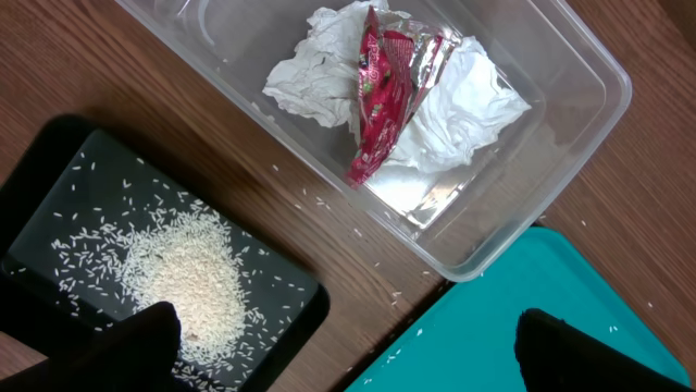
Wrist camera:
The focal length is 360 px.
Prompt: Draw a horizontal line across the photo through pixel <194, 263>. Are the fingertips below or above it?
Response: In the photo, the fingertips are below pixel <194, 263>.

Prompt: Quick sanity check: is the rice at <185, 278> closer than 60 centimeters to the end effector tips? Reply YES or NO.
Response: YES.

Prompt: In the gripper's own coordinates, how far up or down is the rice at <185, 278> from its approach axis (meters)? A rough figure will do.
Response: It's 0.14 meters down.

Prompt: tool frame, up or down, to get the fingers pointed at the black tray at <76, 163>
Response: You'd move down.

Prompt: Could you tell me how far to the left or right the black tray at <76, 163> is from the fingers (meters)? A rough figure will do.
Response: Around 0.24 meters to the left.

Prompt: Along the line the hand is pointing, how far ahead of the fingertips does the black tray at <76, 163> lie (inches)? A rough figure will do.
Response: 9 inches along the approach axis.

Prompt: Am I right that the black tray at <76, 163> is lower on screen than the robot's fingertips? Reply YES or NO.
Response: NO.

